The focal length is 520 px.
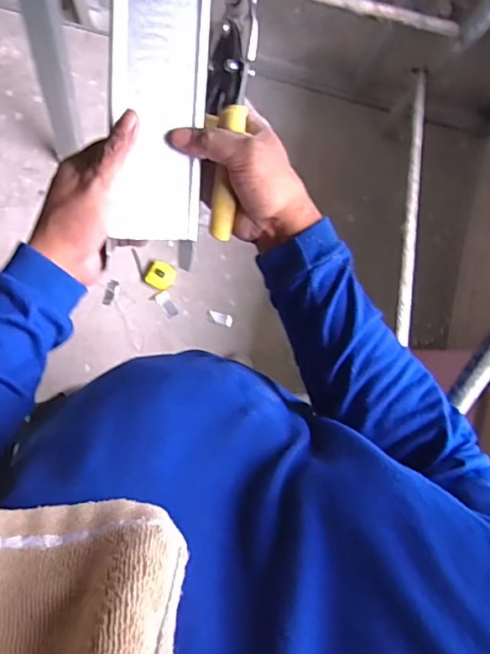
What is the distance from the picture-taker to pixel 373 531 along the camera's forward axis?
0.781 feet

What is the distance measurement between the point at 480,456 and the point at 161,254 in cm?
106.5

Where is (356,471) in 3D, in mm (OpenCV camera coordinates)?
(59, 77, 280)

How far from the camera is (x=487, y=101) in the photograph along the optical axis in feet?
4.439

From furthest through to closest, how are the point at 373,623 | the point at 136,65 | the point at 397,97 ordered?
1. the point at 397,97
2. the point at 136,65
3. the point at 373,623

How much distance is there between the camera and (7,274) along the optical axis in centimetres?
36.1

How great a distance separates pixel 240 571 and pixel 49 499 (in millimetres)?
92

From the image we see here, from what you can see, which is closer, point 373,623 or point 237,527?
point 373,623

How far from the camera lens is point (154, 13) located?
1.248 ft

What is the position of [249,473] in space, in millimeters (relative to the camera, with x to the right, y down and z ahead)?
(2, 81, 290)

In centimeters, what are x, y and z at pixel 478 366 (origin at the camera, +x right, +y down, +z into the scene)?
(19.2, 3.2, 43.5)

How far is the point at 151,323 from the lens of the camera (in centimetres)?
135.5

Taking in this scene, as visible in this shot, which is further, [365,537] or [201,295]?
[201,295]

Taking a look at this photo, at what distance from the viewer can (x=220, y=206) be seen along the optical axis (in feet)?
1.382

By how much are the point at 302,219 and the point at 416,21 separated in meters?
0.807

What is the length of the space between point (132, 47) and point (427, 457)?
0.374m

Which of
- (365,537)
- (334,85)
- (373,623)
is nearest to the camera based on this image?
(373,623)

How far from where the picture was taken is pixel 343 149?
4.855ft

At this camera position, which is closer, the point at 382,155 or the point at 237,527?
the point at 237,527

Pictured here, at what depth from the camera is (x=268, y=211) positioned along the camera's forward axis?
0.410 m

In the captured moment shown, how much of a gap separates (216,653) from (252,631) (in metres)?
0.017

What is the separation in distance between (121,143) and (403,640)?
13.45 inches

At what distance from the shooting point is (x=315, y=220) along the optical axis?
417 mm
